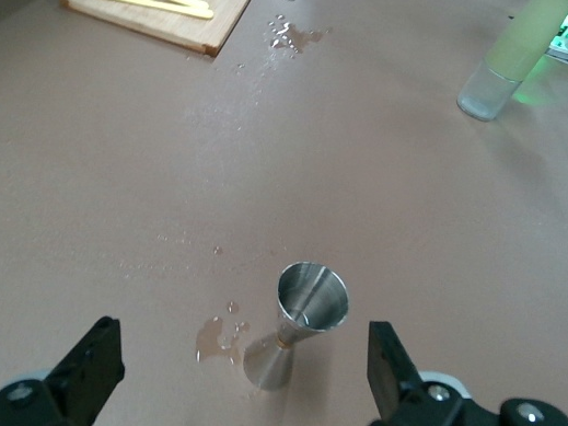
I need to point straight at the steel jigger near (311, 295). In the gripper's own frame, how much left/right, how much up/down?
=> Move 3.6 centimeters right and 3.4 centimeters down.
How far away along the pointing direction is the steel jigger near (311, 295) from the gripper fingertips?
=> Estimated 12.2 centimeters.
